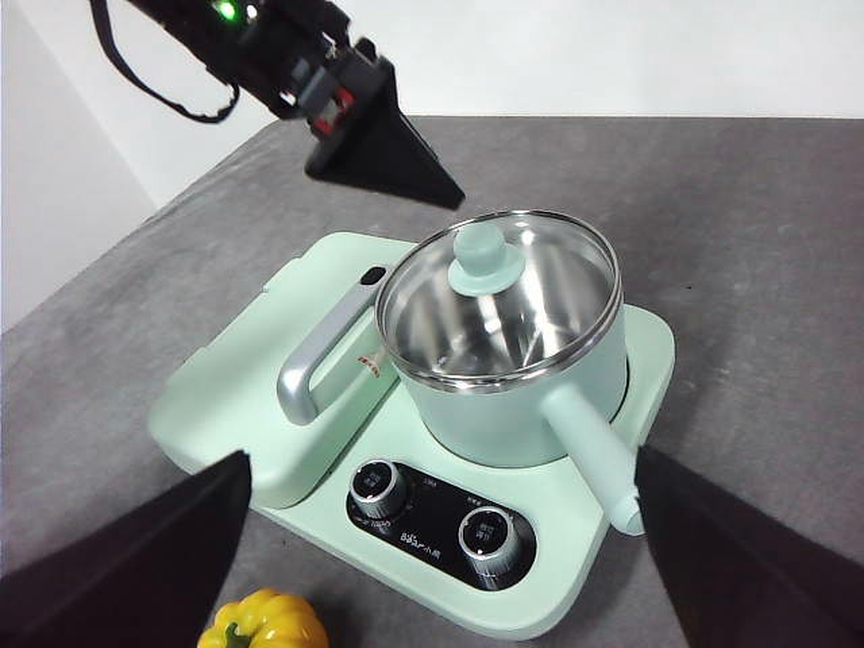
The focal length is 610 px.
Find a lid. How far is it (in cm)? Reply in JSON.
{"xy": [502, 311], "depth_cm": 36.2}
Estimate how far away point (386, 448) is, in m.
0.43
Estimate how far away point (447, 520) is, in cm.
37.6
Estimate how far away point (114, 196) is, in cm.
146.9
